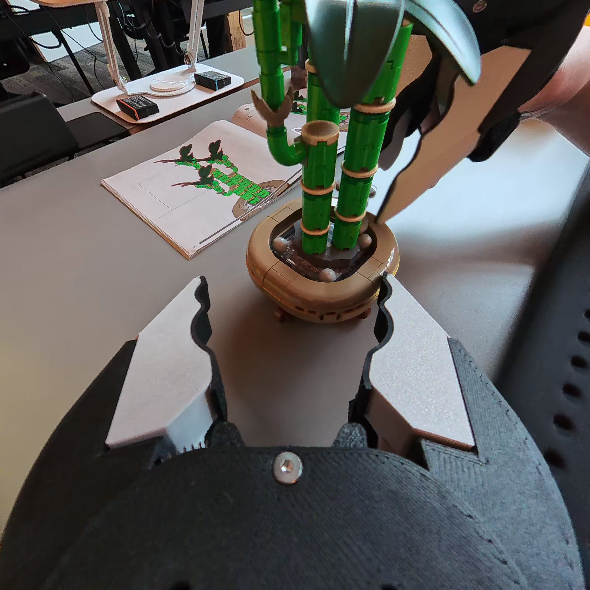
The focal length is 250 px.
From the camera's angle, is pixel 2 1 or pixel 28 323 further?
pixel 2 1

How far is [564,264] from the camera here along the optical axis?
0.197 m

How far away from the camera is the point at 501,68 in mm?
124

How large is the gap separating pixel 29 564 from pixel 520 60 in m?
0.237

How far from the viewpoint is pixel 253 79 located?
18.22 inches

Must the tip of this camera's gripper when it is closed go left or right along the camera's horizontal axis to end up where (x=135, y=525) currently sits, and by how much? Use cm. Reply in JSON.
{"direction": "left", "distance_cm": 2.7}

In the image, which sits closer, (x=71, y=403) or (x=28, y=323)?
(x=71, y=403)

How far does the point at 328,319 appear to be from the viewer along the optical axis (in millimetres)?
150

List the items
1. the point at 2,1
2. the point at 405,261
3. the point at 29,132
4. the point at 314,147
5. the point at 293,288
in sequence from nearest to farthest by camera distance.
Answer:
the point at 314,147, the point at 293,288, the point at 405,261, the point at 29,132, the point at 2,1

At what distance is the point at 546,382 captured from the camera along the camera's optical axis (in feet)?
0.472

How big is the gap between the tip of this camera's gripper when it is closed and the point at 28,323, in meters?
0.213

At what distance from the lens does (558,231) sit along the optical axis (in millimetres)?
238

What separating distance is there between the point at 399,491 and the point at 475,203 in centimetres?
30.5

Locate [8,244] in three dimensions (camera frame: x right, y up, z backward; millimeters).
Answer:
(-276, 48, -238)

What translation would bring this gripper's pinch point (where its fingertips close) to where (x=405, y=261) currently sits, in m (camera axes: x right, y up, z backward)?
(0.099, 0.016, -0.068)

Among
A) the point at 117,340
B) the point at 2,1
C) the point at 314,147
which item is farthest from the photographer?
the point at 2,1

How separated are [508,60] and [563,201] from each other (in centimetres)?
22.4

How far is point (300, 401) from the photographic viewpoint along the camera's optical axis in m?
0.159

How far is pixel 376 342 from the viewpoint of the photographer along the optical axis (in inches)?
7.11

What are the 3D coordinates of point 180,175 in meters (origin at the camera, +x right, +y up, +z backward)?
(-0.137, 0.143, -0.296)

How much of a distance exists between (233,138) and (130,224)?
17.9cm

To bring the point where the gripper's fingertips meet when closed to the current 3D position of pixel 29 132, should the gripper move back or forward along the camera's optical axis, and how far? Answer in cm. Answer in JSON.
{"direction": "forward", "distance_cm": 13.7}

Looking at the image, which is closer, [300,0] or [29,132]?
[300,0]

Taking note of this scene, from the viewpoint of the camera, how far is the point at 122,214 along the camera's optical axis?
0.855 ft

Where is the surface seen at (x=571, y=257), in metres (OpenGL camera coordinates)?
(0.222, 0.030, -0.199)

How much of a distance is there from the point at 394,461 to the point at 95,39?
4790 millimetres

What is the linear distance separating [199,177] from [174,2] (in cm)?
184.4
